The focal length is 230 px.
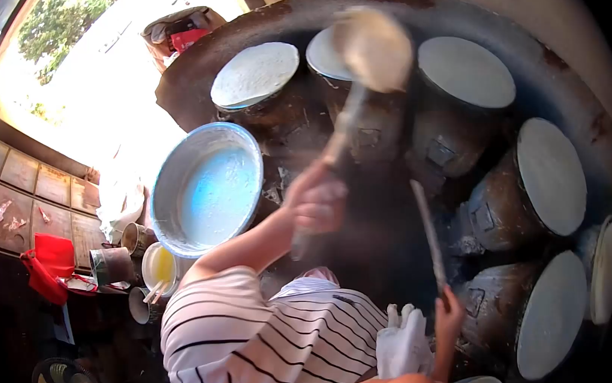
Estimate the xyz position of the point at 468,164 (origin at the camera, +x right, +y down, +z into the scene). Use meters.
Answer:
(0.712, -0.120, 0.824)

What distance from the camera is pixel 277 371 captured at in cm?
13.1

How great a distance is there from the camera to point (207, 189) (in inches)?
36.95

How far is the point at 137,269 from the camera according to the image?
1.419 meters

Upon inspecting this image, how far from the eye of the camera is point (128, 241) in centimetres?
151.6

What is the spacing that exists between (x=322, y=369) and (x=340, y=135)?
247 mm

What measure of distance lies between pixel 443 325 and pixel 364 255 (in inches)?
33.02

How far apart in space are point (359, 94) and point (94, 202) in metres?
2.654

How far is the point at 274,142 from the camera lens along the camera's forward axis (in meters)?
0.977

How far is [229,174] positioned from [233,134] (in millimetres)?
171

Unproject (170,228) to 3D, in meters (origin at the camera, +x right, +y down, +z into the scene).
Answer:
(-0.581, 0.157, 0.869)

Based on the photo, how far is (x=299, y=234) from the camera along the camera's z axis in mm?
316

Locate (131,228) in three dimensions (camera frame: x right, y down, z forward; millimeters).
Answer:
(-1425, 300, 1481)

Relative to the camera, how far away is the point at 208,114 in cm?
119.0

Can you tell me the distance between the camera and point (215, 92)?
0.812 meters

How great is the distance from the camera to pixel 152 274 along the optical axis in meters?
0.930

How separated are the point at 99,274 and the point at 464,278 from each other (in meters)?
2.386
